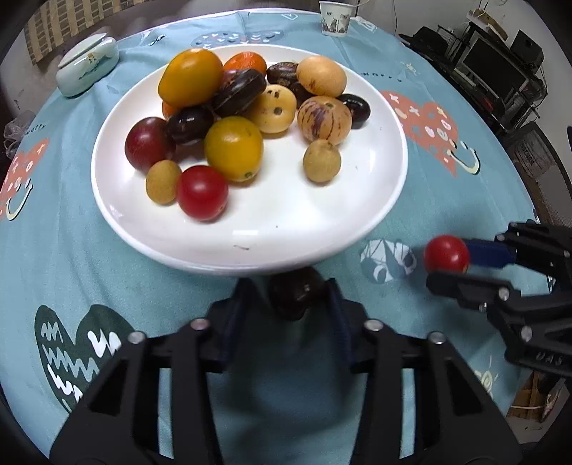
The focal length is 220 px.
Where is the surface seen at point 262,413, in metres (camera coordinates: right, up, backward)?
(-0.013, -0.107, -0.092)

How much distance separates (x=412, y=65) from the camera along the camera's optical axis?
294 mm

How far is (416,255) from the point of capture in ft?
0.47

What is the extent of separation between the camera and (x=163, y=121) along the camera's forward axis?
0.12m

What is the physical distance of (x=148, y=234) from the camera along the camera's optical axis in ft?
0.35

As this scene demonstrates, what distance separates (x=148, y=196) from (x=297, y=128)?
0.418ft

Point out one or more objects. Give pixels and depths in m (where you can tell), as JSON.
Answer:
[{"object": "blue cloth", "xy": [429, 200], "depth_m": 0.167}, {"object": "pale lidded ceramic dish", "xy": [87, 64]}, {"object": "dark purple fruit", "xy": [293, 300], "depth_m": 0.105}, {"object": "white plate", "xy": [250, 246], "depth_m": 0.121}, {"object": "red cherry tomato", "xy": [446, 253], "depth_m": 0.099}, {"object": "paper cup", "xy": [334, 18]}]

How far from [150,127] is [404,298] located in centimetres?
20.6

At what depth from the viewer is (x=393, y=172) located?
0.442ft

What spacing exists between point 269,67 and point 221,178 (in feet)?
0.48

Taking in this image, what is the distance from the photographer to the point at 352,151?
16.7cm

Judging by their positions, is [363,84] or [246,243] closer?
[246,243]

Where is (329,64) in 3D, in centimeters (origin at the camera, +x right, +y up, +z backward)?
(3.4, 12.8, -13.6)

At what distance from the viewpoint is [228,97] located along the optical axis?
4.37 inches

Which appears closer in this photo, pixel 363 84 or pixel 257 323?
pixel 257 323

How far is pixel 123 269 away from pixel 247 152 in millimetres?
111

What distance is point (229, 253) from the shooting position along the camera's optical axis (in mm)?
112
